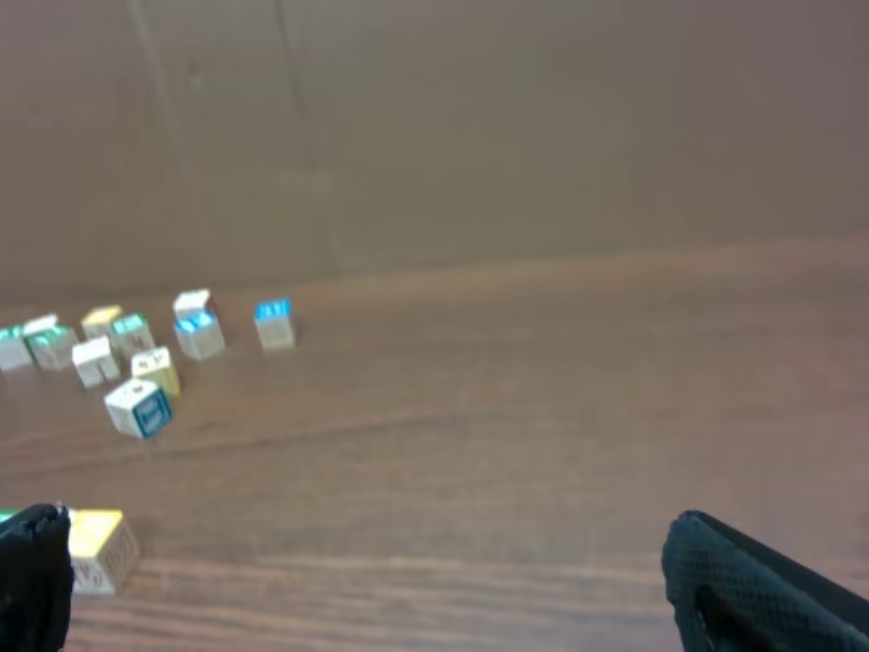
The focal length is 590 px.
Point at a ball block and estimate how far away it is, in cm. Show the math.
Location: (138, 406)
Edge pixels: (126, 383), (153, 437)
Size in pixels = √((153 - 126)² + (437 - 383)²) = 60 px
Real size ≈ 4.5 cm
Distance from the camera = focal length × real size / size in pixels = 590 × 4.5 / 60 = 44.2 cm
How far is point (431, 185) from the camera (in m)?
0.590
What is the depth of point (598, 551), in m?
0.286
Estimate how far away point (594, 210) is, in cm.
57.8
